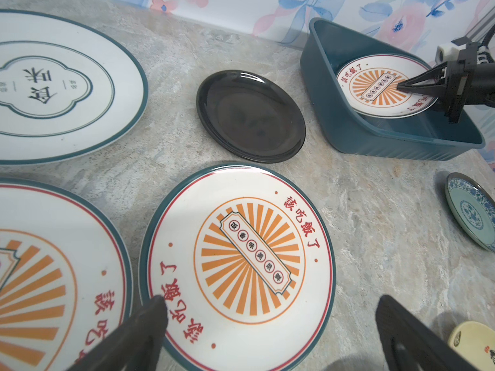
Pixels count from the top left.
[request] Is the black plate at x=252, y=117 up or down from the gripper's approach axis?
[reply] Up
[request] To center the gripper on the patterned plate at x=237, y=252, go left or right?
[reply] Left
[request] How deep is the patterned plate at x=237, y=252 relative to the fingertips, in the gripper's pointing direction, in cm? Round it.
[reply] 10 centimeters
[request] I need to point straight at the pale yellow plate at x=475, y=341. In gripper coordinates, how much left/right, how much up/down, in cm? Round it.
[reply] 25 centimeters to the right / 20 centimeters down
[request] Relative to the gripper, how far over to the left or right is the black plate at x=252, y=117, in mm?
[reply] 32 millimeters to the left
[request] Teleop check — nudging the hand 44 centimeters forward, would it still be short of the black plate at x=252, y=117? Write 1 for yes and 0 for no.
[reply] 0
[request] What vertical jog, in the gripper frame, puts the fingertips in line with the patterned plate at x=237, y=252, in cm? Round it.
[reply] 7 centimeters down
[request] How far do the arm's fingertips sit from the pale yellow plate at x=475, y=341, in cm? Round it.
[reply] 34 centimeters
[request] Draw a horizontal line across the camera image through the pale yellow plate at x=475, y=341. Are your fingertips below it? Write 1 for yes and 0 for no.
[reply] 0
